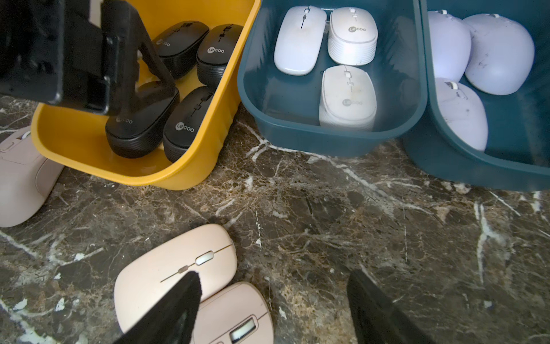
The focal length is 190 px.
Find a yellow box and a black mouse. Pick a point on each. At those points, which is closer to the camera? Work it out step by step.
Yellow box: pixel (69, 139), depth ≈ 18.1 cm
Black mouse: pixel (186, 118), depth ≈ 20.1 cm
Compare the depths: 18.1 < 20.1
Answer: yellow box
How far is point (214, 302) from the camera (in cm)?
15.3
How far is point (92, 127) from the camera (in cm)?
20.8
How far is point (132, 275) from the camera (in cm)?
16.4
